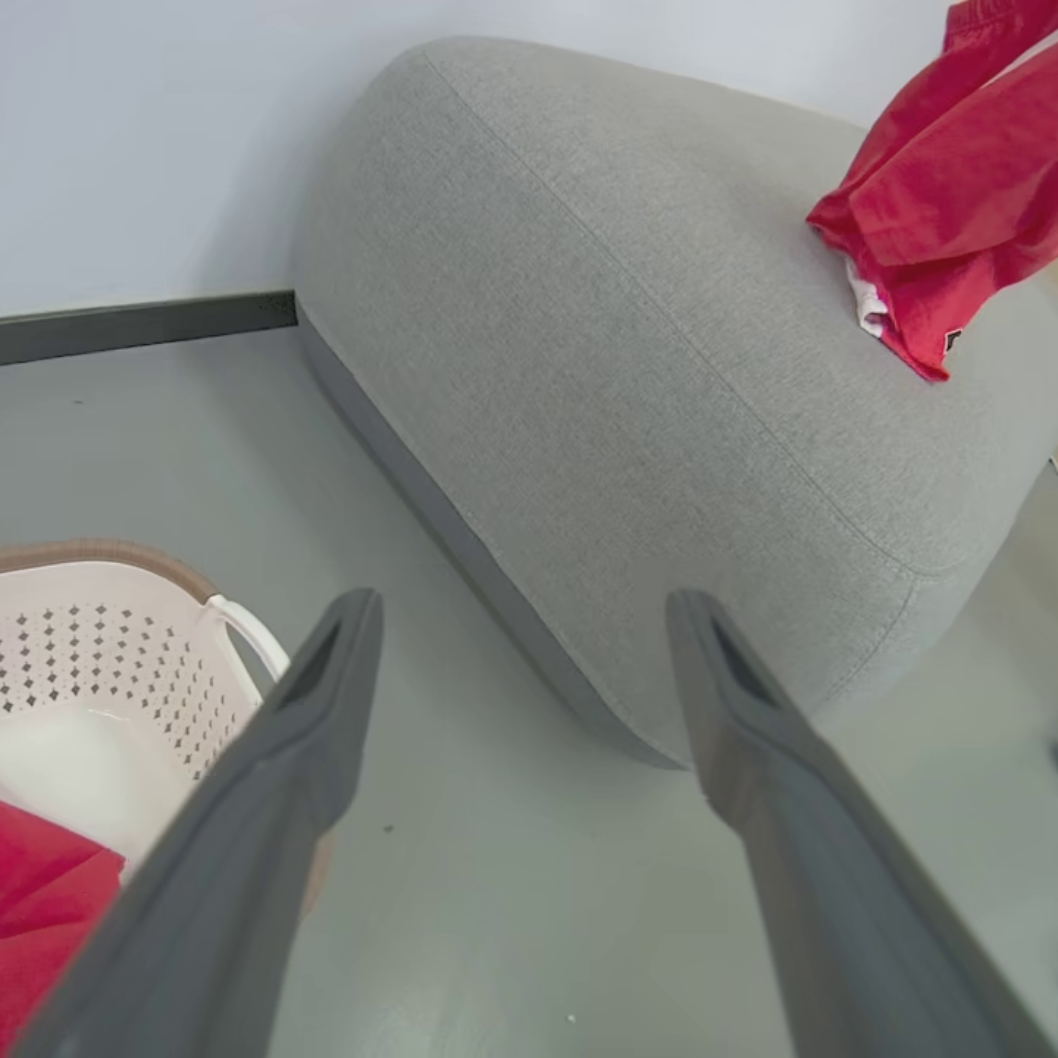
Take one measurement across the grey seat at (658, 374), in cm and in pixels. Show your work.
Real span ≈ 53.0 cm
Opposite edges: (347, 122), (954, 614)
Span in pixels = sqrt((954 - 347)^2 + (614 - 122)^2) = 781 px
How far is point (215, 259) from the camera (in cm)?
61.5
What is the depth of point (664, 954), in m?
0.543
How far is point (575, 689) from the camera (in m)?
0.560
